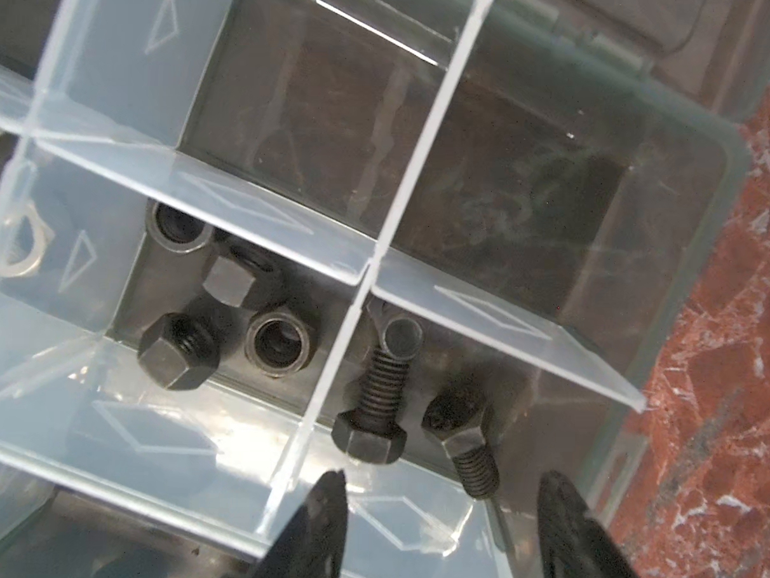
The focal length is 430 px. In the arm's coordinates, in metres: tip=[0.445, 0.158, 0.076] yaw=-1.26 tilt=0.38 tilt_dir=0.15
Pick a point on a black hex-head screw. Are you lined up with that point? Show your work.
Black hex-head screw: pixel (366, 432)
Going straight down, the gripper lands at: (422, 377)
Gap right in the picture ≈ -0.018 m
Gap up in the picture ≈ -0.007 m
Picture right, in the arm's axes = (cos(yaw), sin(yaw)) = (cos(-1.26), sin(-1.26)) = (0.306, -0.952)
Picture up, in the arm's axes = (-sin(yaw), cos(yaw)) = (0.952, 0.306)
Move = gap right · picture right + gap up · picture up = -0.018 · (0.306, -0.952) + (-0.007) · (0.952, 0.306) = (-0.012, 0.015) m
Goal = tip + move = (0.445, 0.158) + (-0.012, 0.015) = (0.433, 0.173) m
Length of the move = √((-0.012)² + 0.015²) = 0.019 m
Lined up (within 0.02 m)? 0.019 < 0.02, so yes
